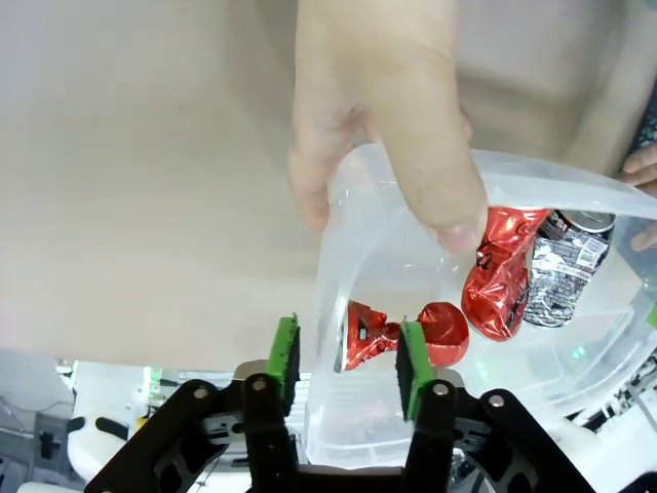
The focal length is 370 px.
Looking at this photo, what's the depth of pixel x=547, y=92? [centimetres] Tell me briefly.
Pixel x=547, y=92 has a depth from the camera of 28.7 cm.
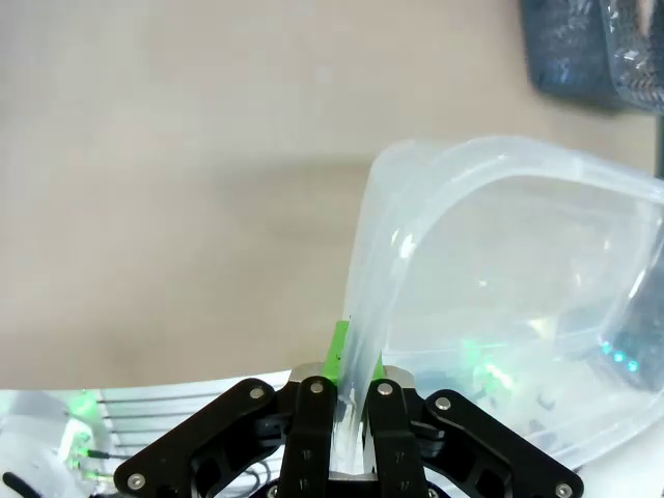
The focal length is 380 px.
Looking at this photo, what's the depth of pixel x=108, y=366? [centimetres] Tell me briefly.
Pixel x=108, y=366 has a depth from the camera of 30.1 cm.
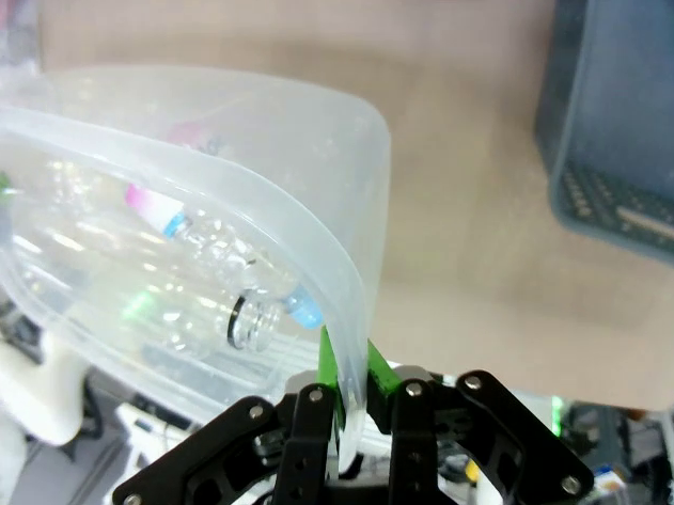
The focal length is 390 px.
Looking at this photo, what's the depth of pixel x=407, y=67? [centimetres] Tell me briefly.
Pixel x=407, y=67 has a depth from the camera of 29.2 cm.
